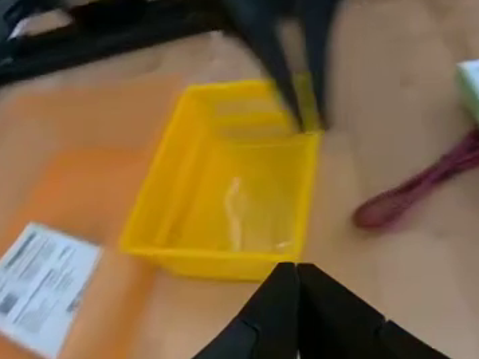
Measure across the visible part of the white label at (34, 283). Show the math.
Physical size ≈ 8.2 cm
Edges: (8, 336), (60, 233)
Size in pixels = √((60 - 8)² + (336 - 233)²) = 115 px
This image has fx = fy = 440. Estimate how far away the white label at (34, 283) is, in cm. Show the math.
Depth = focal length · physical size / size in pixels = 440 · 8.2 / 115 = 31.4 cm
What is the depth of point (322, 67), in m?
0.140
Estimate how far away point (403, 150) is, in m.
0.318
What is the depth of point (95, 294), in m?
0.248
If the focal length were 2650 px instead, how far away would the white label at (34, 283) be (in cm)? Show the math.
Depth = focal length · physical size / size in pixels = 2650 · 8.2 / 115 = 189.0 cm
